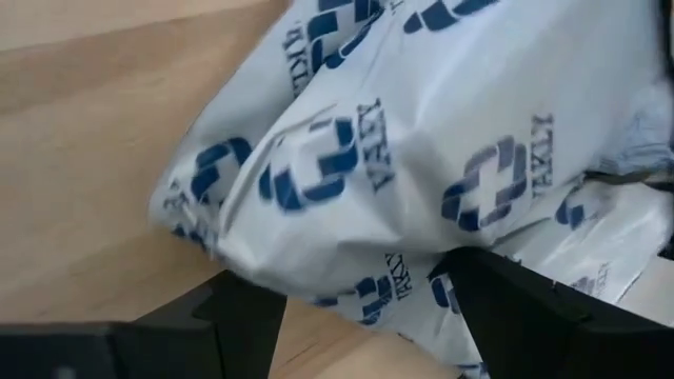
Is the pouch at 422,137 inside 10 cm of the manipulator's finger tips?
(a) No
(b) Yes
b

